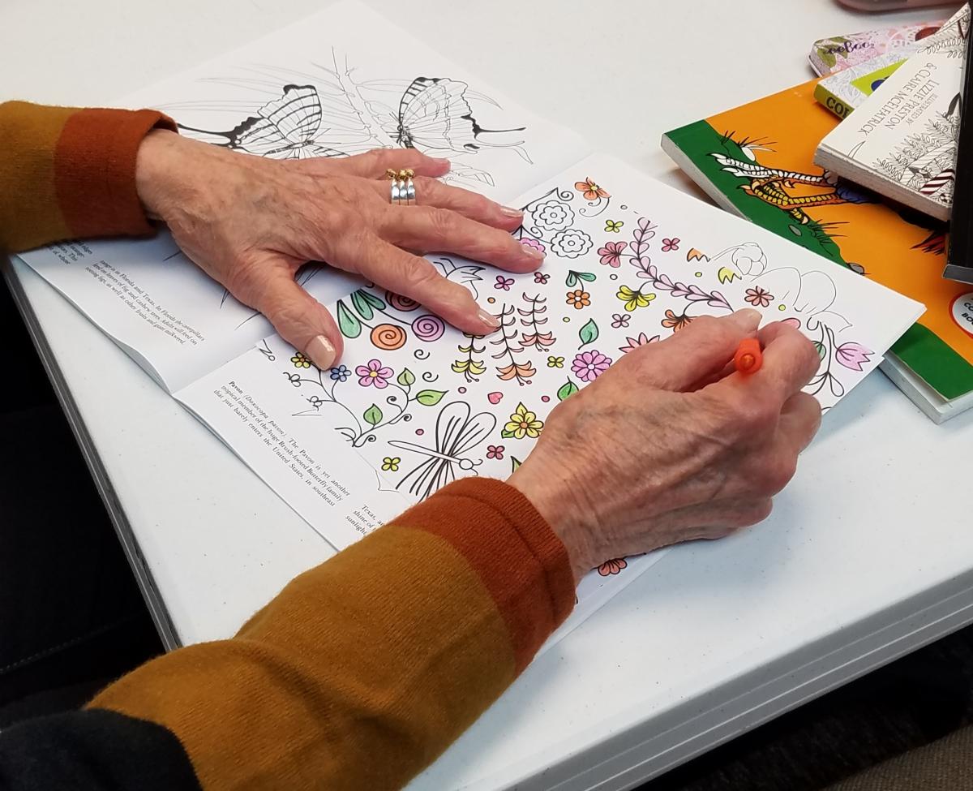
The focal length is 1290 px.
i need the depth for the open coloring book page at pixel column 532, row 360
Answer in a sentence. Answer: The camera sees the open coloring book page at pixel column 532, row 360 at a depth of 51.7 cm.
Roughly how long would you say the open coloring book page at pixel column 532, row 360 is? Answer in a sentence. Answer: The estimated length of the open coloring book page at pixel column 532, row 360 is 28.0 cm.
